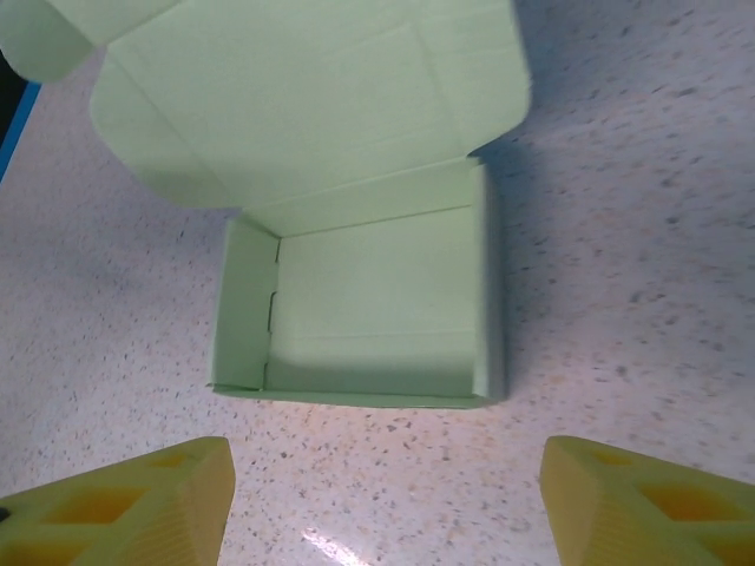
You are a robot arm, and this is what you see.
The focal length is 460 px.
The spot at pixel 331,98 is 82 millimeters above the table.
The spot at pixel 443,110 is 64 millimeters above the table.
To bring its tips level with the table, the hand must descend 130 millimeters.
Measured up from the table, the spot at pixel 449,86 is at 74 millimeters.
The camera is 217 millimeters above the table.
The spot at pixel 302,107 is 83 millimeters above the table.
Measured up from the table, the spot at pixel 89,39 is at 137 millimeters.
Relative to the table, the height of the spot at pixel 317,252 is 0 millimeters.
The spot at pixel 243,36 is 114 millimeters above the table.
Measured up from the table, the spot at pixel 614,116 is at 0 millimeters.
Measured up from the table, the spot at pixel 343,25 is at 104 millimeters.
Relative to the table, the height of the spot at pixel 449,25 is 95 millimeters.
